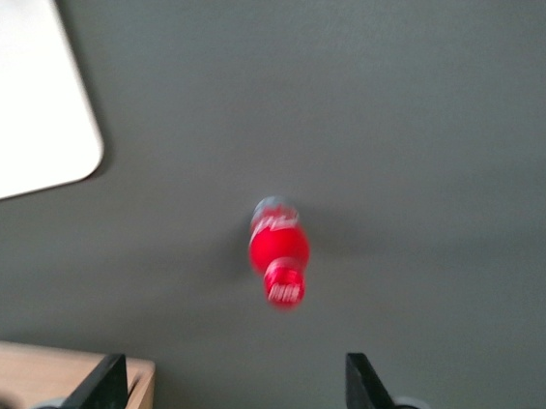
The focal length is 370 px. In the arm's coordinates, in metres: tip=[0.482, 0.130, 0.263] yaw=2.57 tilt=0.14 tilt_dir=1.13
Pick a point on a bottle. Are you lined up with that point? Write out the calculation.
Bottle: pixel (278, 250)
Spot straight below the gripper: (242, 218)
Gap right in the picture ≈ 0.029 m
Gap up in the picture ≈ 0.005 m (measured parallel to the ground, though from here the point appears below the landing spot)
Picture right, in the arm's axes = (cos(yaw), sin(yaw)) = (cos(2.57), sin(2.57)) = (-0.841, 0.541)
Picture up, in the arm's axes = (-sin(yaw), cos(yaw)) = (-0.541, -0.841)
Move = gap right · picture right + gap up · picture up = 0.029 · (-0.841, 0.541) + 0.005 · (-0.541, -0.841) = (-0.027, 0.011) m
Goal = tip + move = (0.482, 0.130) + (-0.027, 0.011) = (0.455, 0.141) m
Distance to move = √((-0.027)² + 0.011²) = 0.029 m
Lined up (within 0.02 m)? 0.029 ≥ 0.02, so no
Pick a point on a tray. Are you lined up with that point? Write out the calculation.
Tray: pixel (10, 106)
Spot straight below the gripper: (242, 218)
Gap right in the picture ≈ -0.230 m
Gap up in the picture ≈ 0.122 m
Picture right, in the arm's axes = (cos(yaw), sin(yaw)) = (cos(2.57), sin(2.57)) = (-0.841, 0.541)
Picture up, in the arm's axes = (-sin(yaw), cos(yaw)) = (-0.541, -0.841)
Move = gap right · picture right + gap up · picture up = -0.230 · (-0.841, 0.541) + 0.122 · (-0.541, -0.841) = (0.127, -0.227) m
Goal = tip + move = (0.482, 0.130) + (0.127, -0.227) = (0.609, -0.097) m
Distance to move = √(0.127² + (-0.227)²) = 0.260 m
Lined up (within 0.02 m)? 0.260 ≥ 0.02, so no
